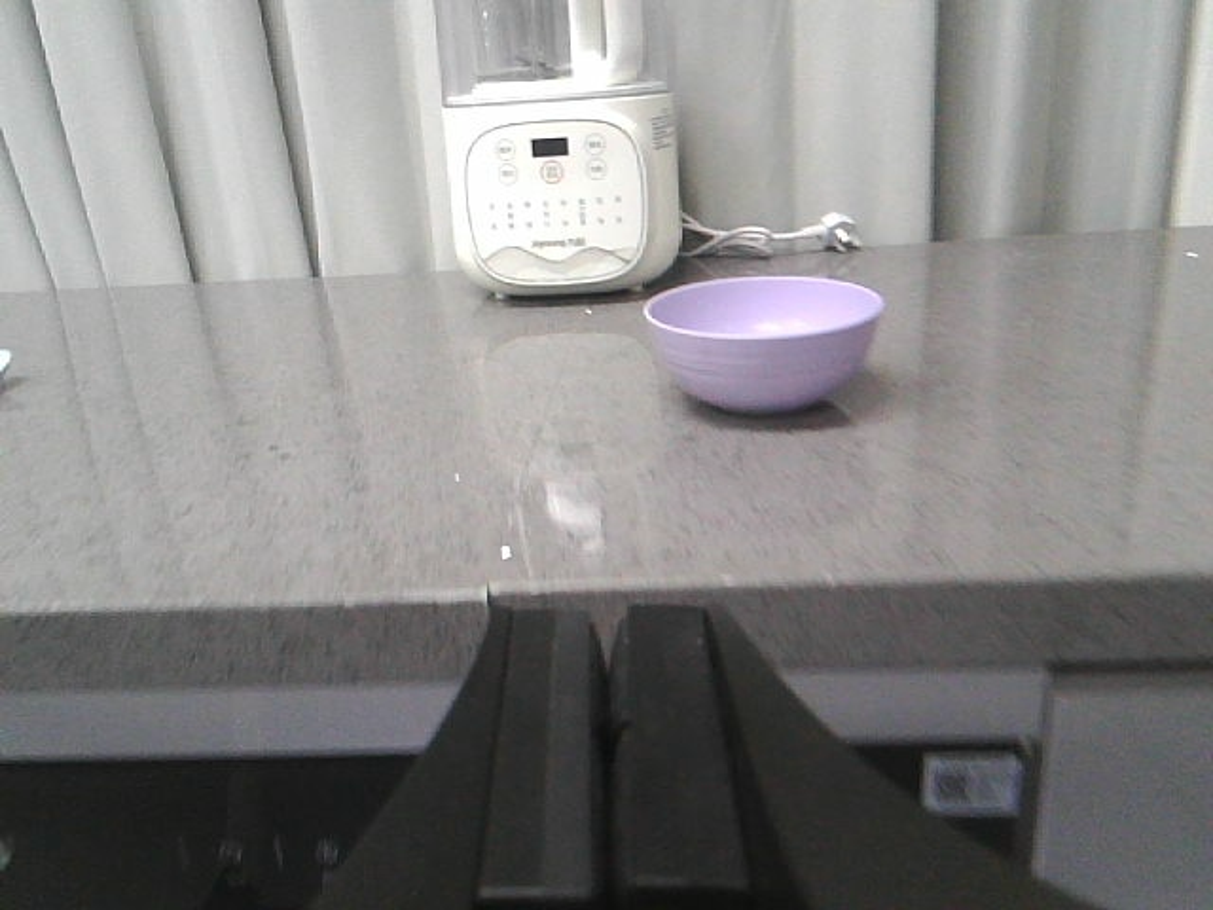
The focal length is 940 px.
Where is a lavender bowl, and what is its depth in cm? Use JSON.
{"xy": [755, 345], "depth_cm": 48.4}
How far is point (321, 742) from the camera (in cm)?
42.4
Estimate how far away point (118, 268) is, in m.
1.019
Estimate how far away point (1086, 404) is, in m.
0.519
